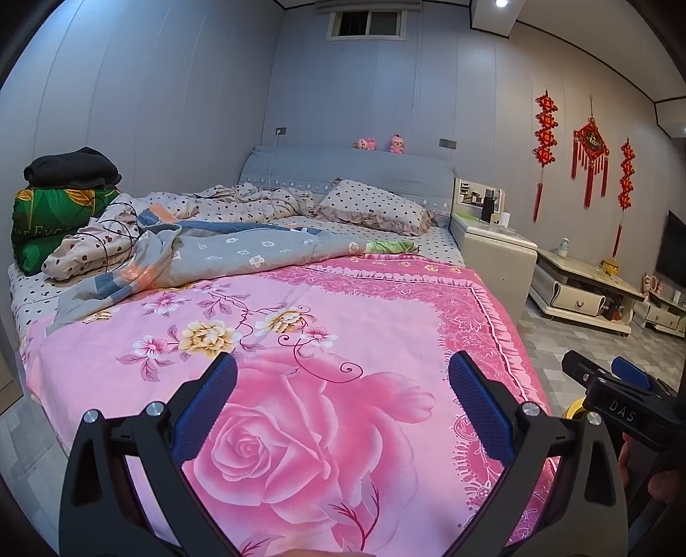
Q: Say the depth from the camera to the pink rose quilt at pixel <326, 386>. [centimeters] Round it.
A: 34 cm, roughly.
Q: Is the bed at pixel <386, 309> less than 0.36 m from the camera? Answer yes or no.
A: no
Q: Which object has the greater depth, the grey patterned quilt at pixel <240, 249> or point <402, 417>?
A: The grey patterned quilt at pixel <240, 249> is the more distant one.
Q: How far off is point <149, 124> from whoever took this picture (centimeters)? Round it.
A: Close to 122 cm.
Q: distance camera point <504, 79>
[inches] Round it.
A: It's roughly 65 in from the lens.
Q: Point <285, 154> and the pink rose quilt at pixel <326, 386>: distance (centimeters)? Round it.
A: ~253 cm
